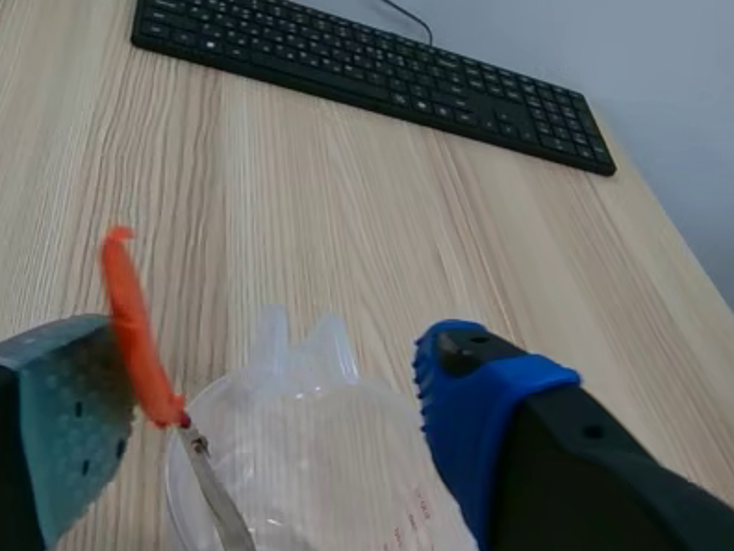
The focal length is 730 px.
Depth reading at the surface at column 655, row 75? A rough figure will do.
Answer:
about 73 centimetres
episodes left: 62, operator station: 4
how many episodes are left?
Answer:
There are 62 episodes left.
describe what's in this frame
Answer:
A gripper with one blue-wrapped finger and one teal finger is over a light wood-grain desk, with a thin orange-ended item by the teal finger, a clear plastic container below and a black keyboard at the back.
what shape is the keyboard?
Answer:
It's a long, thin rectangle.
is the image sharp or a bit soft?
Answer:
It's a bit soft, with some blur on the things close to the camera.
